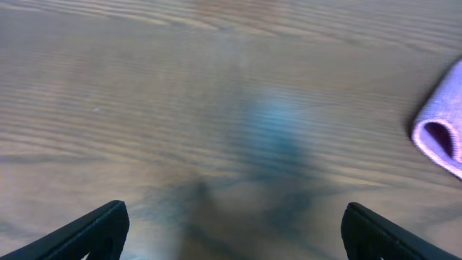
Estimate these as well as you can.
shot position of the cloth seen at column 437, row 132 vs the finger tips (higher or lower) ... higher
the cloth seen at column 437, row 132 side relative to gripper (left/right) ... right
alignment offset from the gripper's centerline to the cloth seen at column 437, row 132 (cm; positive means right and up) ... [20.2, -3.0]
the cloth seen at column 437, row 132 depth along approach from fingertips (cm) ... 13.4
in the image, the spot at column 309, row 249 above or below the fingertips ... below
